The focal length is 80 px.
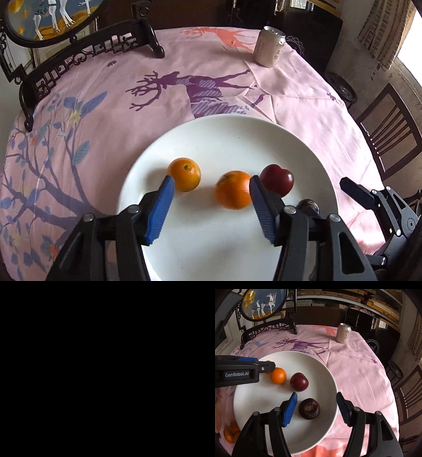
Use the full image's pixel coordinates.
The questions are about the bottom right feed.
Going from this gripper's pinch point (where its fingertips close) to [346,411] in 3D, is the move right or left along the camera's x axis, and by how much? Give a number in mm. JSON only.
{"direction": "right", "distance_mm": 31}

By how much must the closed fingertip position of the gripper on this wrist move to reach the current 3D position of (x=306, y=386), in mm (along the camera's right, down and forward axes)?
(-22, -10, 29)

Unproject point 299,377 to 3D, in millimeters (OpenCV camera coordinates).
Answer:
(-35, 9, 152)

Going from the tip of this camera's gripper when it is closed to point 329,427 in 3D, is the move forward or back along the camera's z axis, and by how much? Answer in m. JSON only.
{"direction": "back", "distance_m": 0.027}

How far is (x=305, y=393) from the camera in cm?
17.0

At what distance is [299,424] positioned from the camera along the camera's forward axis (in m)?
0.126

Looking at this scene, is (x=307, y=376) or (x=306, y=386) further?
(x=307, y=376)

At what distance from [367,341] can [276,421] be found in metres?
1.197

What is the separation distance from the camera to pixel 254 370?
63 millimetres

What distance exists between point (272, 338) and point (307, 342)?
207 millimetres

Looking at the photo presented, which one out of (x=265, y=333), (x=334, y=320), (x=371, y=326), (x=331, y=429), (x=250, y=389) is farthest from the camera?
(x=371, y=326)

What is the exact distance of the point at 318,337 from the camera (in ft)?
1.181

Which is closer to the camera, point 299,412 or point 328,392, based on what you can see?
point 299,412

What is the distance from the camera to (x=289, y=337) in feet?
1.171

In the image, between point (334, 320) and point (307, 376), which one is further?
point (334, 320)

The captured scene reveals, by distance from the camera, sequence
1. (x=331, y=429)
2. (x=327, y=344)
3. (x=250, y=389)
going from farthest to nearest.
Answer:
(x=327, y=344)
(x=250, y=389)
(x=331, y=429)

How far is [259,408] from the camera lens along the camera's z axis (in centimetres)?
13.2

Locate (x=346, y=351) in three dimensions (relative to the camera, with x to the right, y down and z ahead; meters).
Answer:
(0.108, -0.081, 0.277)

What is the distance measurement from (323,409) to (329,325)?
105.5 centimetres

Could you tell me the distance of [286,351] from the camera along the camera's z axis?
0.216 metres

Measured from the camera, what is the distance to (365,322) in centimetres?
167.8

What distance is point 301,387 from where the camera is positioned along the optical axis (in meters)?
0.151

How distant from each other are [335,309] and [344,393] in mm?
1039

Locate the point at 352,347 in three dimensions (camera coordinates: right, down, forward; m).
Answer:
(0.157, -0.115, 0.320)

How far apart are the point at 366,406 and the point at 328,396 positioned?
10.1 centimetres

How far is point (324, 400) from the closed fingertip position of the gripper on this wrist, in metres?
0.031

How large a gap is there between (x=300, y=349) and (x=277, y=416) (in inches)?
9.65
